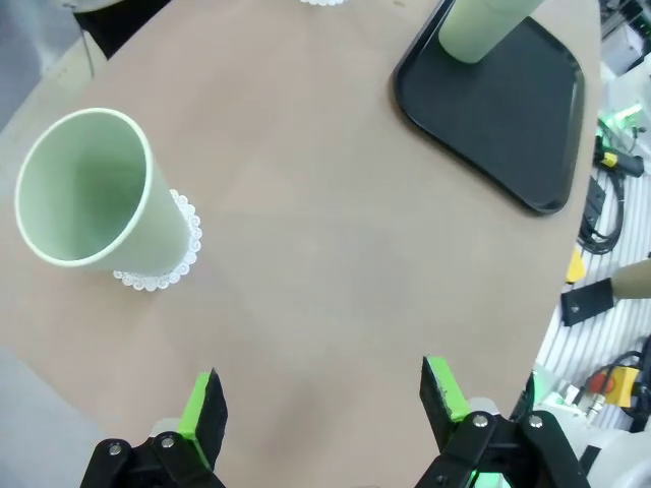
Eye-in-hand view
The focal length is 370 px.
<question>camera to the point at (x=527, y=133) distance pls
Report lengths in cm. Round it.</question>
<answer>Roughly 41cm</answer>
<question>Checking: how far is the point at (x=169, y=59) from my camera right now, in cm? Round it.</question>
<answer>Roughly 34cm</answer>
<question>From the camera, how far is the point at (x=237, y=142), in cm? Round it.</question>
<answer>Roughly 34cm</answer>
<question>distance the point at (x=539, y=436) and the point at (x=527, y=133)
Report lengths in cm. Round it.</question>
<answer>Roughly 43cm</answer>
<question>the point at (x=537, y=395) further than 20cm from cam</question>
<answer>Yes</answer>
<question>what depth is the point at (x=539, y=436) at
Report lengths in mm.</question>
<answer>Roughly 82mm</answer>
